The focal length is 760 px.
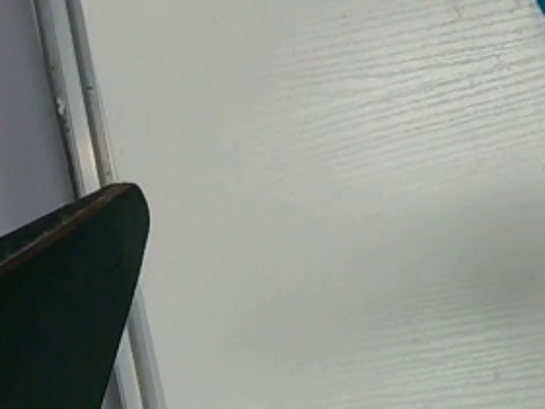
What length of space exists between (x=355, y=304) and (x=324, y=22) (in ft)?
0.478

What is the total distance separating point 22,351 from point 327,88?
29.7 cm

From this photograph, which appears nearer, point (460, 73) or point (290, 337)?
point (460, 73)

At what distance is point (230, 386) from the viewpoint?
0.421 metres

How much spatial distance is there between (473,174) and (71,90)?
23.3 centimetres

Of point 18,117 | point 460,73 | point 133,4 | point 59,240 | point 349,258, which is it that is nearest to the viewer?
point 59,240

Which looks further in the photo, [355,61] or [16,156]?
[16,156]

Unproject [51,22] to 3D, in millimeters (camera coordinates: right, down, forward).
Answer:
(-126, -106, 453)

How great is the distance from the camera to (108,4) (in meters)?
0.426

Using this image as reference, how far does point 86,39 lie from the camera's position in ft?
1.429

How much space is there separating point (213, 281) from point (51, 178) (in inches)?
4.89

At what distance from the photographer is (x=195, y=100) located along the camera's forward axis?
1.360 feet

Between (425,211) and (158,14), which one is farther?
(158,14)

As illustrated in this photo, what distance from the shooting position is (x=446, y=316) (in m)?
0.380

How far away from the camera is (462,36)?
1.198 ft

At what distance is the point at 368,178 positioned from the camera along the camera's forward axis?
38.7cm

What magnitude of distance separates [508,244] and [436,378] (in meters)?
0.077

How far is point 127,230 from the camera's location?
0.150 meters

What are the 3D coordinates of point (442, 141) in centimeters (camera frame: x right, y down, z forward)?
(8.5, -3.1, 37.3)

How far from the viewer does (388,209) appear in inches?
15.17

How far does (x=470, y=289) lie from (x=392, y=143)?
82mm

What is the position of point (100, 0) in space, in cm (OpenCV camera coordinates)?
(-9.4, -11.2, 42.7)

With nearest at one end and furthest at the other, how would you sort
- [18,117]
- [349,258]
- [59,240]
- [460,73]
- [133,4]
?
[59,240] → [460,73] → [349,258] → [133,4] → [18,117]
